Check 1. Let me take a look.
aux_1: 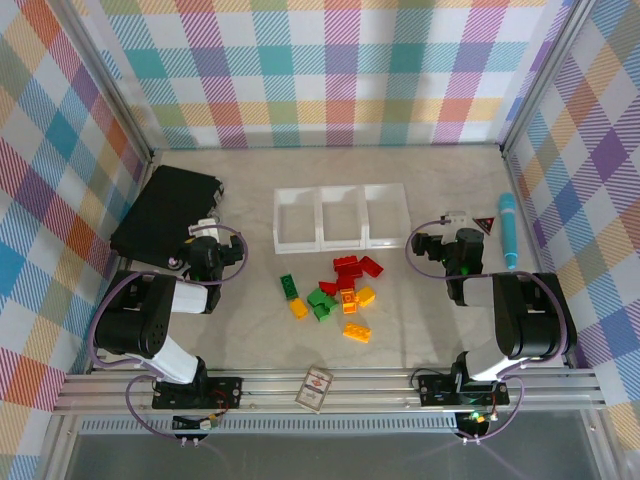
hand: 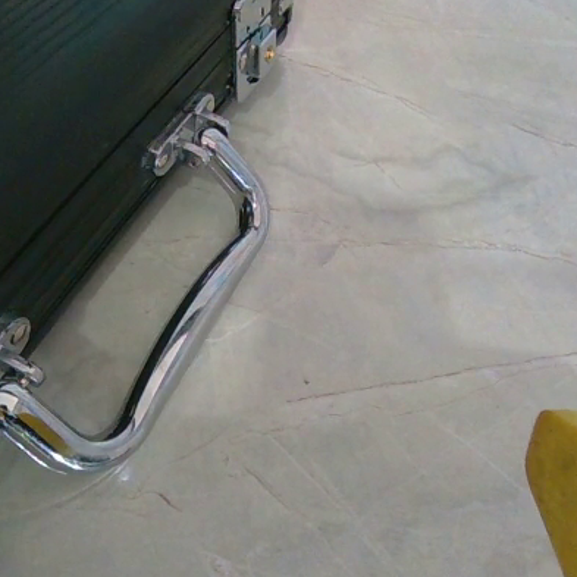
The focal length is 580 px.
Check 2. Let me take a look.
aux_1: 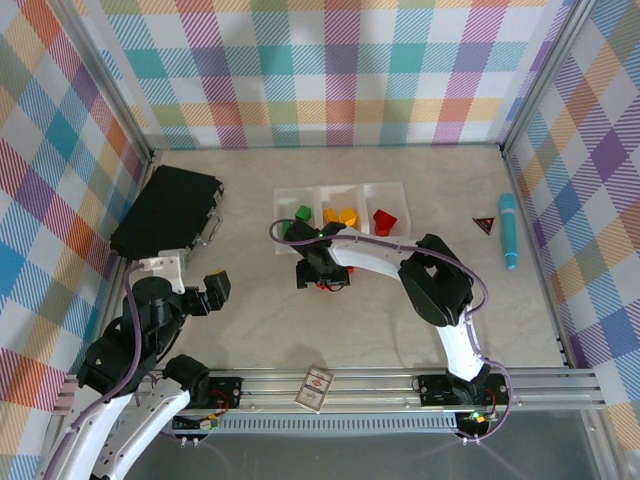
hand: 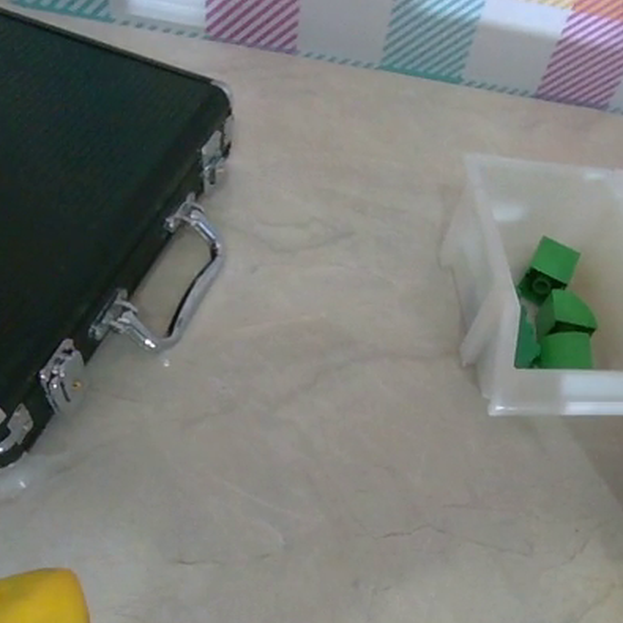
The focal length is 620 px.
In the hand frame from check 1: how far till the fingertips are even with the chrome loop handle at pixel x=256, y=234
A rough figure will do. Approximately 0.10 meters.
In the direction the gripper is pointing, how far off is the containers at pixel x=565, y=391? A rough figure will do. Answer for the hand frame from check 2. Approximately 0.27 meters.
